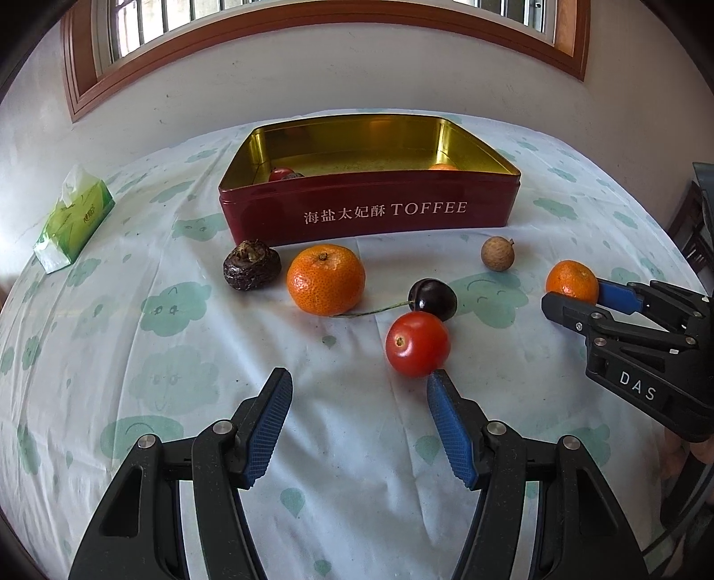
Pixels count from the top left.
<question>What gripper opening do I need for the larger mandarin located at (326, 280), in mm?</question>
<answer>43 mm</answer>
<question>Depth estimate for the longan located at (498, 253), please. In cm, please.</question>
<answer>16.5 cm</answer>
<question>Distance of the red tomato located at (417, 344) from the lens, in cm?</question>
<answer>11.5 cm</answer>
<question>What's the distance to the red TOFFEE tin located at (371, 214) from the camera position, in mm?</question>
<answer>188 mm</answer>
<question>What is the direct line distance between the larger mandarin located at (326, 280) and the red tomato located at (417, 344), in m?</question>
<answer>0.055 m</answer>
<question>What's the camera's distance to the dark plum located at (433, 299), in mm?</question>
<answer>137 mm</answer>
